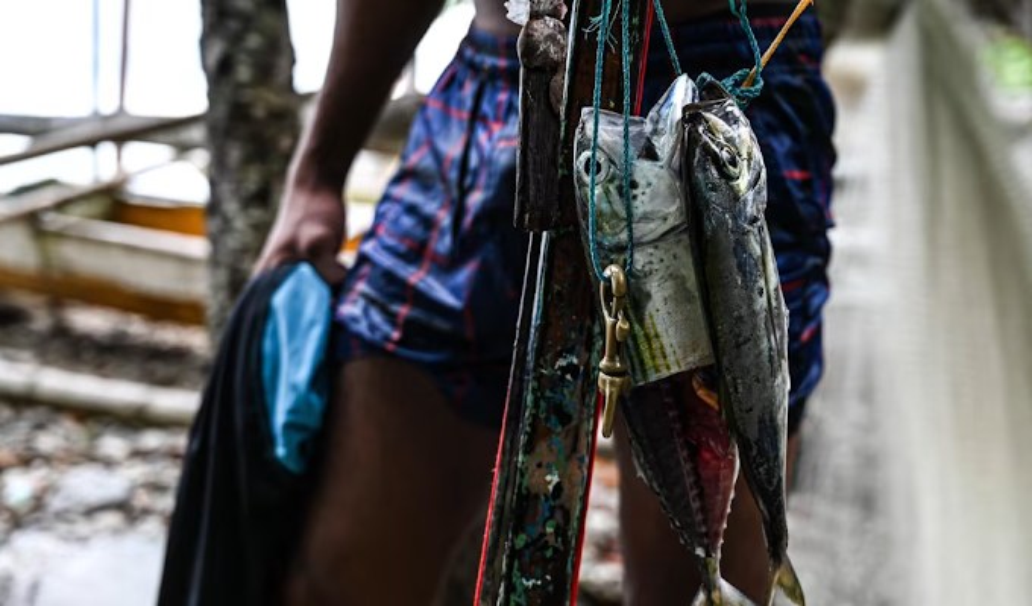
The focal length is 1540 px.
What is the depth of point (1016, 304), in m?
1.90
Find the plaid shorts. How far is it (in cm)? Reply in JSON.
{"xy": [481, 255], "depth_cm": 127.5}
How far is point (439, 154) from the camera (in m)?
1.34
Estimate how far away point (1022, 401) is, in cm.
188.0
